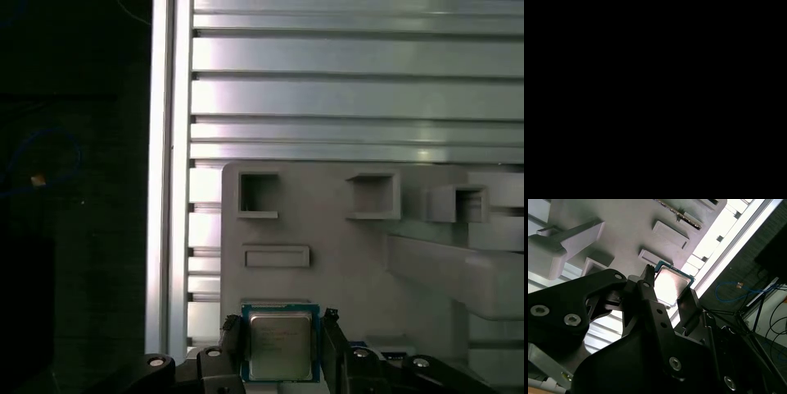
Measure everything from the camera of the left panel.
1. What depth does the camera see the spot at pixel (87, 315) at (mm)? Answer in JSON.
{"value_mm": 1133}
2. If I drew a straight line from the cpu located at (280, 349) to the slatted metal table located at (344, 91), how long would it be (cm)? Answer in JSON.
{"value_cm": 23.2}
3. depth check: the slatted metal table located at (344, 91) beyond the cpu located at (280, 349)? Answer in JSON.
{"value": true}
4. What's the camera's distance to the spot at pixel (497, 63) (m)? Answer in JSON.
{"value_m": 0.294}
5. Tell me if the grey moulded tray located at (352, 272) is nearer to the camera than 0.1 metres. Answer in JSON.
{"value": false}
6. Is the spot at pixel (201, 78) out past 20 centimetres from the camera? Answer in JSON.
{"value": true}
